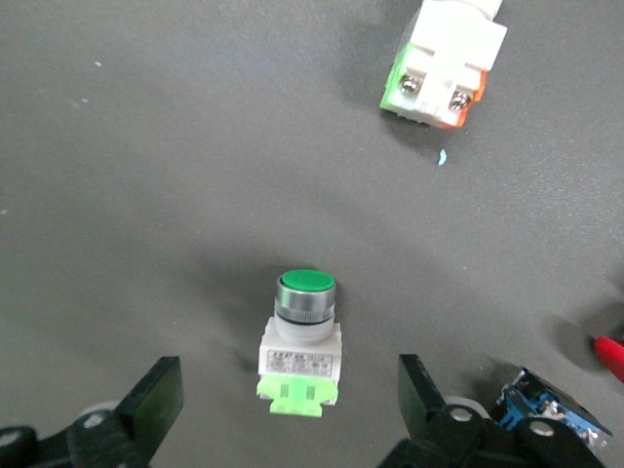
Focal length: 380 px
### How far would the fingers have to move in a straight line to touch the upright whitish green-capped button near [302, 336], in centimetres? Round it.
2 cm

